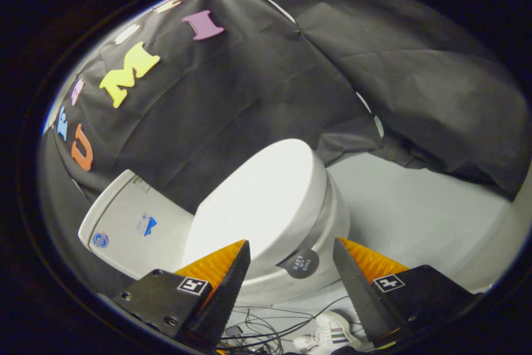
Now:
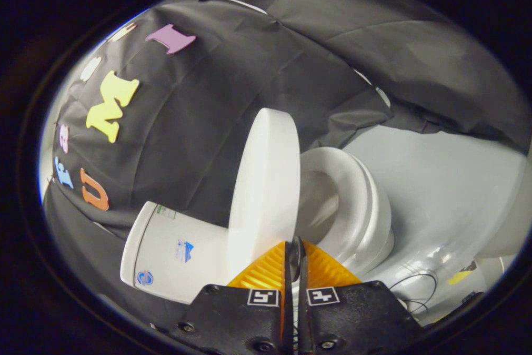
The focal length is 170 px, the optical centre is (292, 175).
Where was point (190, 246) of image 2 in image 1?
[153, 222]
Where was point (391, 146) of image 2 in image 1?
[371, 174]
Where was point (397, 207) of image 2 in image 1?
[361, 233]
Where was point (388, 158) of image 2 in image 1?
[365, 185]
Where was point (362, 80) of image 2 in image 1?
[362, 105]
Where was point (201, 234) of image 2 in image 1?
[168, 215]
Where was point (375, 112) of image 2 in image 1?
[366, 140]
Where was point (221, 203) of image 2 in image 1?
[195, 190]
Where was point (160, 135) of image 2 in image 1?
[159, 113]
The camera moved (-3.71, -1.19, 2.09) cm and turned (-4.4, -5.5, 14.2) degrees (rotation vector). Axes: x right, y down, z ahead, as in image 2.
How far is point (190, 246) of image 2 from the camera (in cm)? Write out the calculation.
Same point in image 1: (153, 222)
Lens distortion: too large to triangulate
Depth ≈ 39.2 cm
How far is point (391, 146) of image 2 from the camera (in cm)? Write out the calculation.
Same point in image 1: (371, 174)
Lens distortion: too large to triangulate
Depth ≈ 78.7 cm
